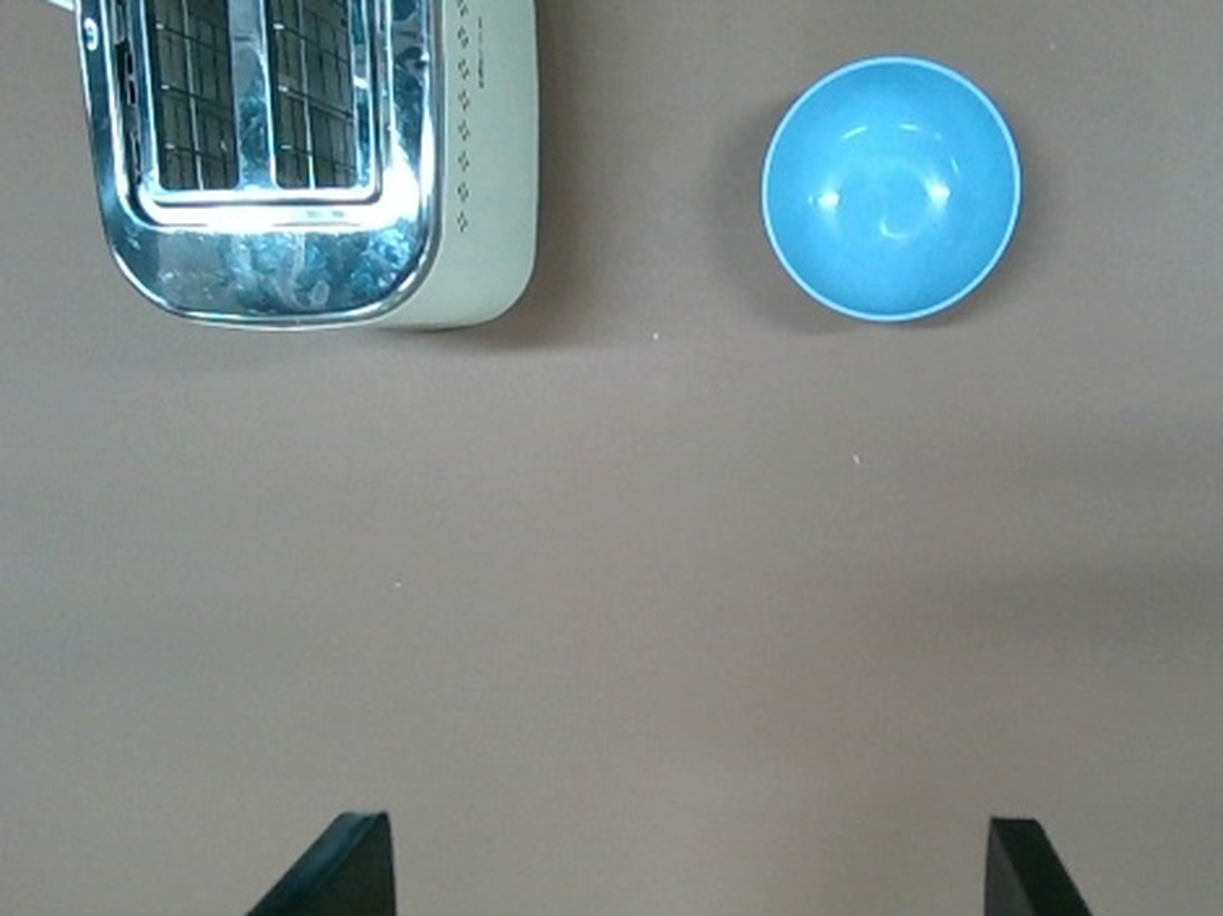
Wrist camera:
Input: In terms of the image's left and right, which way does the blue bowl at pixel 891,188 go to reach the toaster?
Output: Left.
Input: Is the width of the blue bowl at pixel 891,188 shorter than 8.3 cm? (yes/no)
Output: No.
